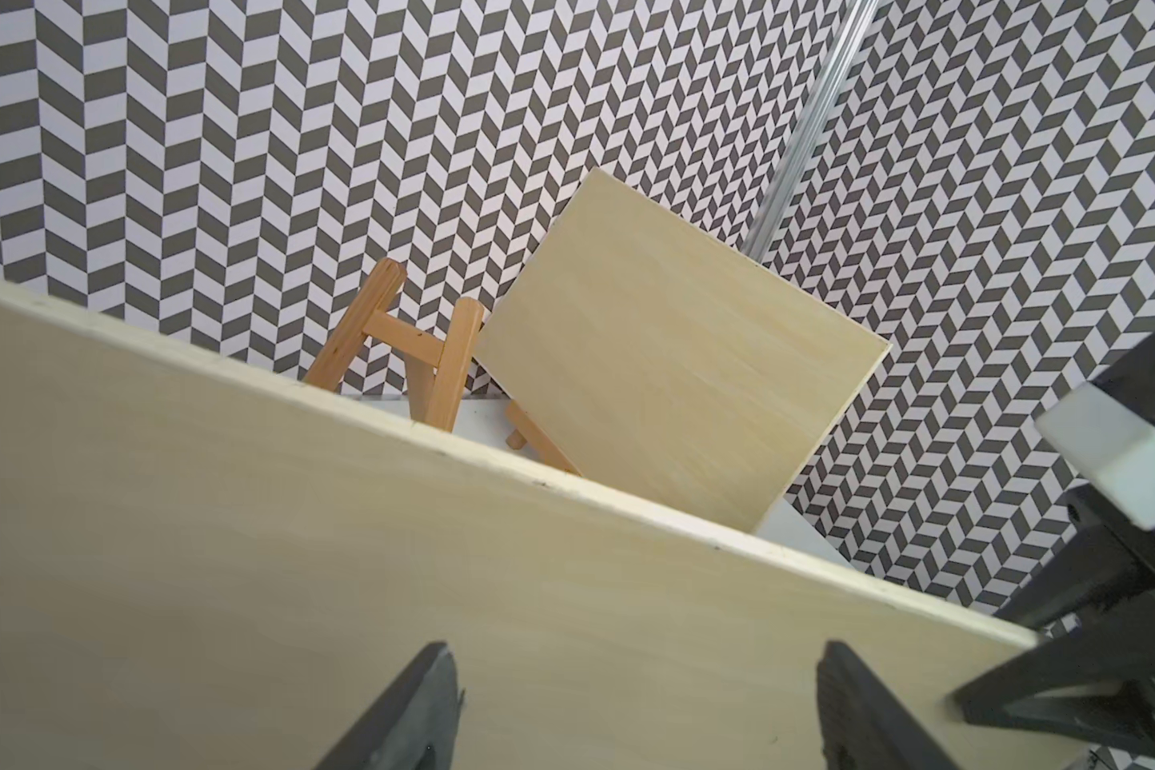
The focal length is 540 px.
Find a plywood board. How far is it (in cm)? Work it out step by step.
Position in the image: (684, 373)
Edge pixels: (519, 276), (810, 455)
Apparent size = sqrt((810 - 519)**2 + (455 - 276)**2) = 342 px
True size ~ 34.6 cm
Distance = focal length * true size / apparent size = 540 * 34.6 / 342 = 54.6 cm
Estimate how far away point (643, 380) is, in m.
0.515
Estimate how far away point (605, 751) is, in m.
0.191
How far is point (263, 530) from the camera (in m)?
0.136
